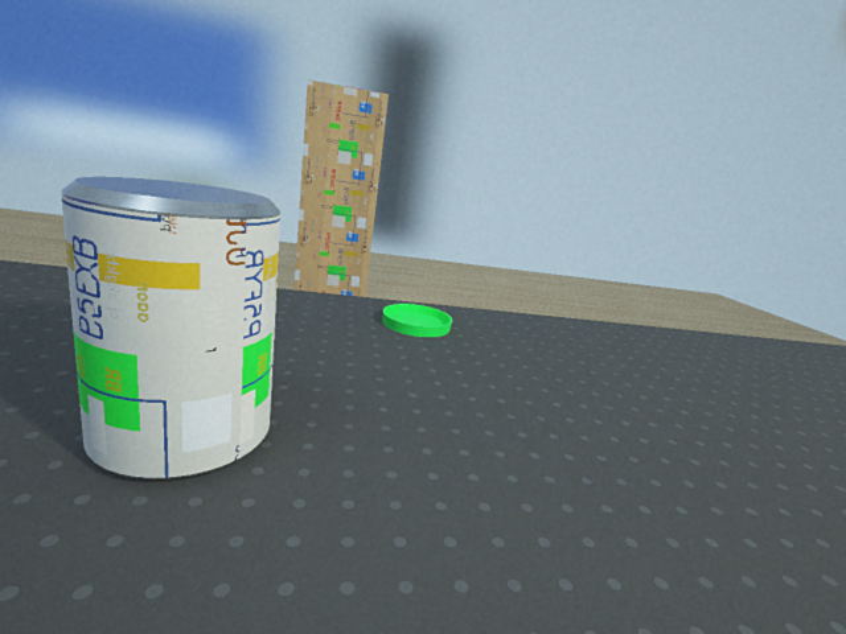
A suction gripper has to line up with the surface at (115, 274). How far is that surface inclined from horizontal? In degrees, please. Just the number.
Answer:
90
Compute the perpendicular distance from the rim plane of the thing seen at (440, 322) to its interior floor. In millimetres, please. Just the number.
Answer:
7
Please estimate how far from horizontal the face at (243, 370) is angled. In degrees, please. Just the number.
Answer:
90
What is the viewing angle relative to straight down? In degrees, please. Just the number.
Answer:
72
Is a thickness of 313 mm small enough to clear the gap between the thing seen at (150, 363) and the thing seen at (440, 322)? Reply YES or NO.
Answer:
NO
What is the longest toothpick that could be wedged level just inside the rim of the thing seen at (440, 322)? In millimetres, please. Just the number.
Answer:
59
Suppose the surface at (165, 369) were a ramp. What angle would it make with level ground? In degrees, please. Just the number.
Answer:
90
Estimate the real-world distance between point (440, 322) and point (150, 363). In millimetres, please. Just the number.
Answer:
280
